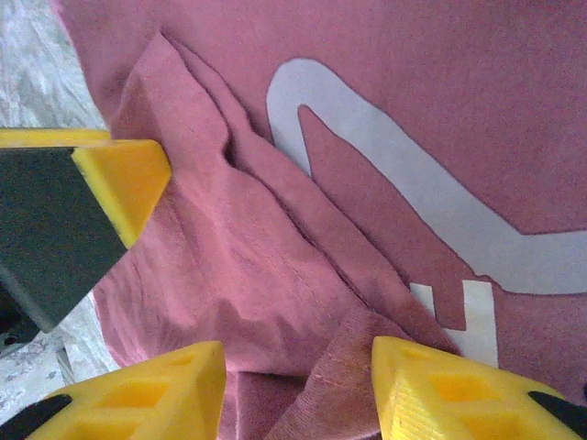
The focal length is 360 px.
> Which object, pixel x=31, y=198 or pixel x=543, y=247, has more distance to the camera?
pixel x=31, y=198
> Along the viewing direction, how far away is pixel x=10, y=259?
0.093 m
> How much distance separates the camera from pixel x=105, y=386?
0.068 m
> Depth to pixel x=378, y=140, please.
0.086 m
> is pixel x=393, y=158 closer than 0.2 m to the camera
(Y/N)
Y
